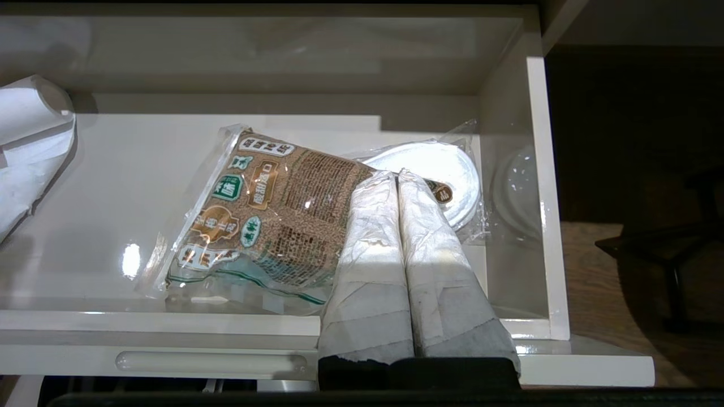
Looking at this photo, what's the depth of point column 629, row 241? roughly 80.5 cm
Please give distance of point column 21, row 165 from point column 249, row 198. roughly 25.8 cm
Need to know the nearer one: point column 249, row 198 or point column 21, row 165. point column 249, row 198
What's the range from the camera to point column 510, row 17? roughly 29.9 cm
